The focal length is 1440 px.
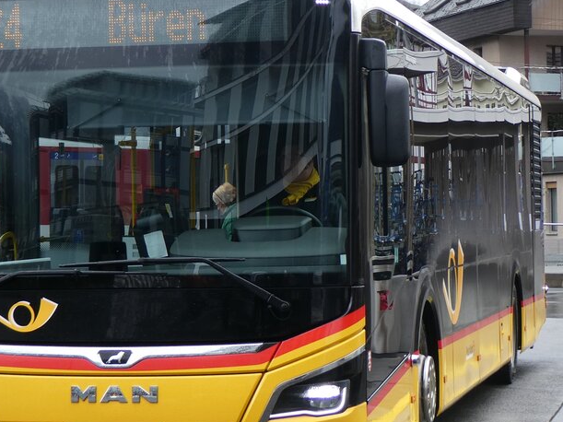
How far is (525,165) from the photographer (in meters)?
15.0

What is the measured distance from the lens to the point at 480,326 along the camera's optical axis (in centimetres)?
1156

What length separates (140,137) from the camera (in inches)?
287

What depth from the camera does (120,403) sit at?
282 inches

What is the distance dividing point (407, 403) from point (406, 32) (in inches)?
90.1

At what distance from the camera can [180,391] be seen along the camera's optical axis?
23.3ft

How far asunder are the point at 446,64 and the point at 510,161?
353 centimetres

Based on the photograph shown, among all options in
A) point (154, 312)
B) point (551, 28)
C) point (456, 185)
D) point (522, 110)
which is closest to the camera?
point (154, 312)

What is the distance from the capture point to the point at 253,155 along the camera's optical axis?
23.7 ft

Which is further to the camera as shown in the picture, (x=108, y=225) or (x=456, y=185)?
(x=456, y=185)

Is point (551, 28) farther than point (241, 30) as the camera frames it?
Yes

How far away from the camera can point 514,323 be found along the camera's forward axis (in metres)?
14.1

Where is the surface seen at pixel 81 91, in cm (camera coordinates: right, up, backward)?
(-103, 62, -741)

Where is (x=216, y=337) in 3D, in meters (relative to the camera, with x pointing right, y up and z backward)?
(-0.32, -0.62, -7.13)

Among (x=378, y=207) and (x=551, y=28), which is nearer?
(x=378, y=207)

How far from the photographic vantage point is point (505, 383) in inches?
549

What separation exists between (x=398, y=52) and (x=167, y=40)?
1.76 meters

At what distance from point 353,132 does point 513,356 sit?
7.45 m

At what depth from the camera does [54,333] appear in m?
7.26

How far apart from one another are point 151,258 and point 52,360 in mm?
714

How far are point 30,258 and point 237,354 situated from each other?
118 centimetres

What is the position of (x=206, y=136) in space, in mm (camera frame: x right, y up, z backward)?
(-375, 373, -7243)

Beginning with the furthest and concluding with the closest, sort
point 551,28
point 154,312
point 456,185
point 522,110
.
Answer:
1. point 551,28
2. point 522,110
3. point 456,185
4. point 154,312
